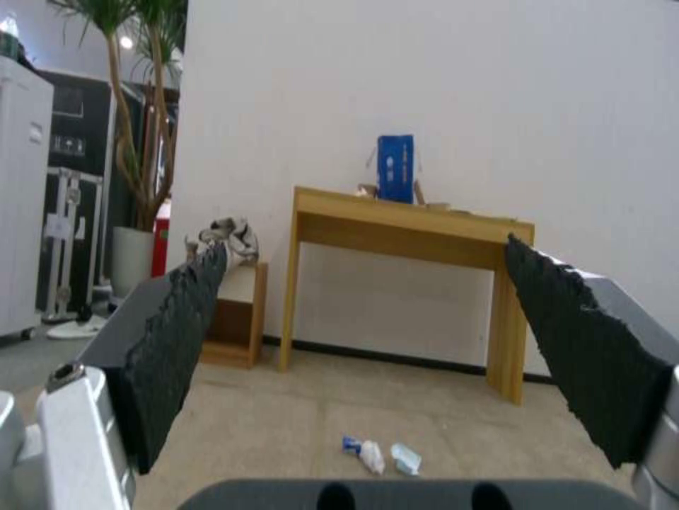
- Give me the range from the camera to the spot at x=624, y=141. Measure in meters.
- Its depth is about 2.36 metres.
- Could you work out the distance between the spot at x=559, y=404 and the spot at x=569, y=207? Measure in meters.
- Looks like 1.02 metres.
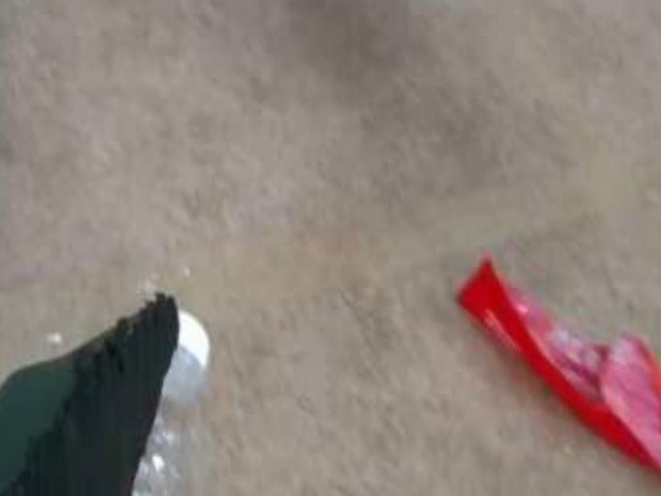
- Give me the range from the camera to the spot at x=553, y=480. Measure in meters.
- Its depth is about 0.40 metres.
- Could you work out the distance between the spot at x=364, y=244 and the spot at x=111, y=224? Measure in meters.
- Looks like 0.16 metres.
